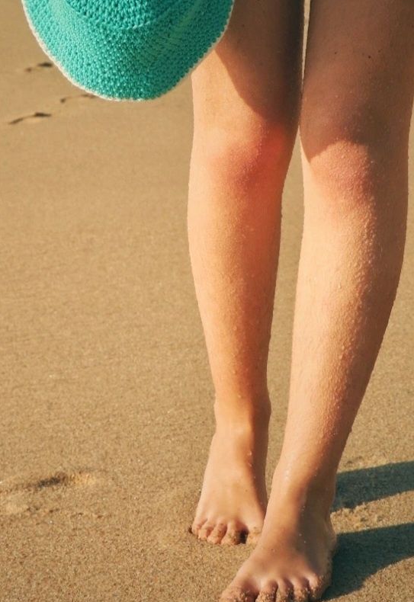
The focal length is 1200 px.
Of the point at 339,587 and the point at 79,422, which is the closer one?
the point at 339,587

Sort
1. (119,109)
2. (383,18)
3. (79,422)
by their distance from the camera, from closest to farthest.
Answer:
(383,18) < (79,422) < (119,109)

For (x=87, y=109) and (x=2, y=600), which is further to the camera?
(x=87, y=109)

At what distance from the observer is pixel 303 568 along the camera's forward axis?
1481 millimetres

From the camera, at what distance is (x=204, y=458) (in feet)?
6.17

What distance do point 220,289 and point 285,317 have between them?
0.85 metres

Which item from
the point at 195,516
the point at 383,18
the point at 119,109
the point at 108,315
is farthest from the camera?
the point at 119,109

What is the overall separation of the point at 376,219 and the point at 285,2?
0.97ft

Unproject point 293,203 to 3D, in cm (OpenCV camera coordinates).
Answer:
(22, -25, 307)

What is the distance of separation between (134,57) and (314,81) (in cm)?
22

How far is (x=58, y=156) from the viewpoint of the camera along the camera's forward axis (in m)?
3.56

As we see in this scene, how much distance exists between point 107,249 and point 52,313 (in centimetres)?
39

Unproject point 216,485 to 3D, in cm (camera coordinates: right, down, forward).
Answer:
(1, 25, 167)

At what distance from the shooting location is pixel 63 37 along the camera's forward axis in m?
1.50

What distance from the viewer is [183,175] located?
11.0 ft

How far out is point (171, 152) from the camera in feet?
11.8

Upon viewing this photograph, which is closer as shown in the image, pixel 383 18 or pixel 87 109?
pixel 383 18

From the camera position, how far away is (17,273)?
2680mm

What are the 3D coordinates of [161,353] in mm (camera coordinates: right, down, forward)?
(-86, 99, 2261)

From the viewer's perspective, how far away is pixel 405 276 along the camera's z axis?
2.60m

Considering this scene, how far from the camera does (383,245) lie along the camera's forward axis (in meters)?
1.49

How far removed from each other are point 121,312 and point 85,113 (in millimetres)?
1712

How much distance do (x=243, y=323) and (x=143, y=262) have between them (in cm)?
113
